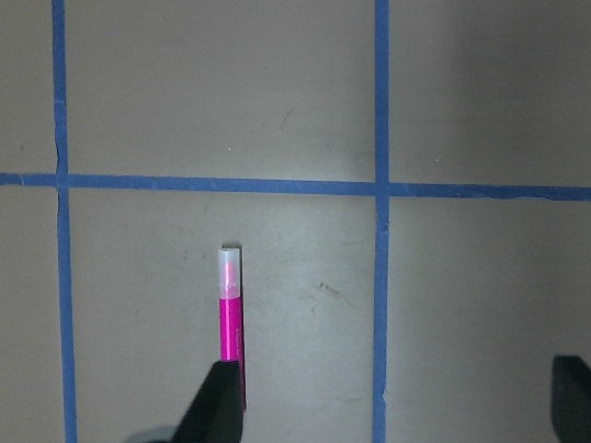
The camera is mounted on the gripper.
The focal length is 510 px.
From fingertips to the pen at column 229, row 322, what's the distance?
226 millimeters.
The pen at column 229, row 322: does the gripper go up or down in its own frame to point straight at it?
Down.
